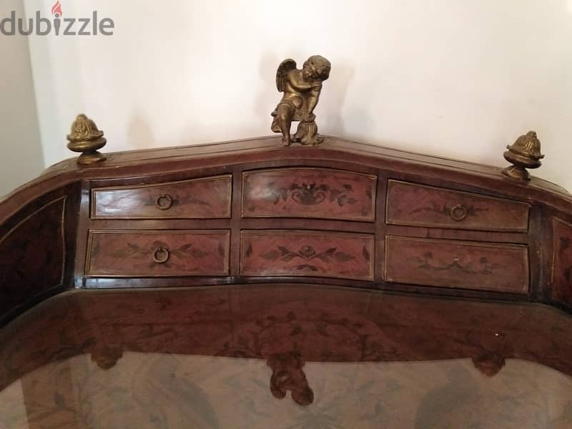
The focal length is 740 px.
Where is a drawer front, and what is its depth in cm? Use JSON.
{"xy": [457, 264], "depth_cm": 102.7}
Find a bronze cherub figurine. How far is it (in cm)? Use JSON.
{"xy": [299, 99], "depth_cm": 103.9}
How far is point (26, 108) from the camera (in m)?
1.219
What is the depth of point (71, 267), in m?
1.041
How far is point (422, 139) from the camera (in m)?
1.171
